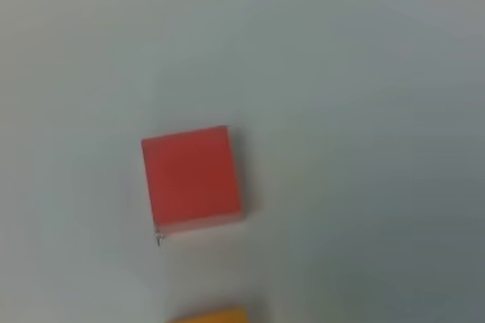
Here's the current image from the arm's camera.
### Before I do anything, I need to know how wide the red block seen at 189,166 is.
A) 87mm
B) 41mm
B

